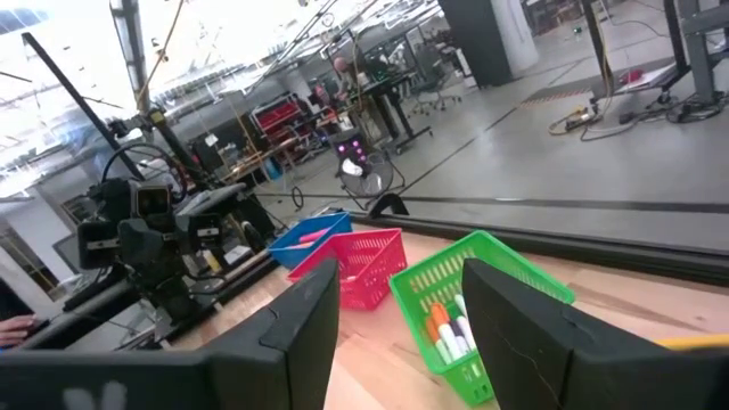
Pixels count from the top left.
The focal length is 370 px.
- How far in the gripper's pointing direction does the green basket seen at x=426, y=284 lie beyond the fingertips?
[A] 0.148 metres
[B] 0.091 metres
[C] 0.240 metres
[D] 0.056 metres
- C
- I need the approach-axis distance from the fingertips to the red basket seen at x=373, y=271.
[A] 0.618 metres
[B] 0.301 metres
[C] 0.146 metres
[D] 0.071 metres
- B
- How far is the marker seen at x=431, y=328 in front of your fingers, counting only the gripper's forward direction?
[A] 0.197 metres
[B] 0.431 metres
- A
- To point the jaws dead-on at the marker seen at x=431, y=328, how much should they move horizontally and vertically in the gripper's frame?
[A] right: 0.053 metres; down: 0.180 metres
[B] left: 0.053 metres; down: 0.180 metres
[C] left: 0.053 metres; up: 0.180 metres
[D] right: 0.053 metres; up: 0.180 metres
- A
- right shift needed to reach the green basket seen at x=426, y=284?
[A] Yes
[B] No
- A
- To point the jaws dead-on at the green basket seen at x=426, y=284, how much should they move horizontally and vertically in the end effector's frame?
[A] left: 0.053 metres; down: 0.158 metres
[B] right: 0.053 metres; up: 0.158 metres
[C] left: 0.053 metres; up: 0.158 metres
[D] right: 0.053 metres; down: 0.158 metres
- D
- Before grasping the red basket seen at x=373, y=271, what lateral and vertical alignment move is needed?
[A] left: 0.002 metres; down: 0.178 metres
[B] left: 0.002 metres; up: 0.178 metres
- A
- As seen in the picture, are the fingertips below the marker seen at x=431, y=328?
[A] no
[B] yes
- A
